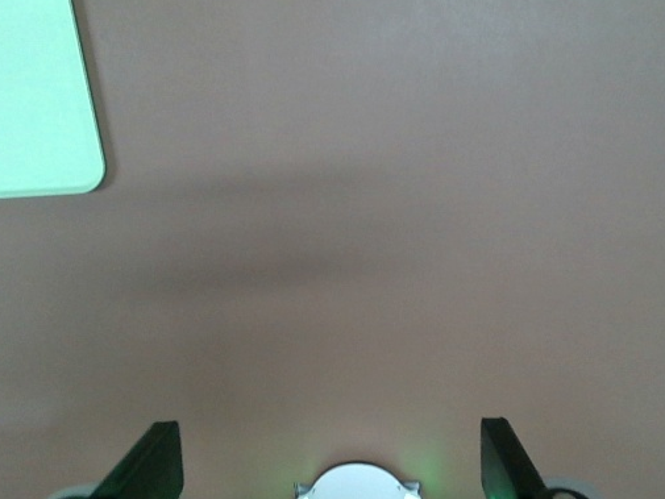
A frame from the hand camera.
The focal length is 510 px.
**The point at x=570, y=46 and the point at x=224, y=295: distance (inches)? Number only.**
20.5

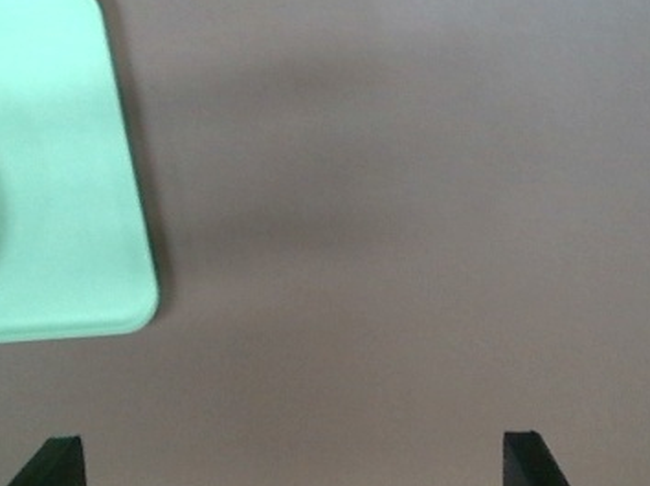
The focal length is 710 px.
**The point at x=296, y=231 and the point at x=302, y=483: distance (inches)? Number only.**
8.4

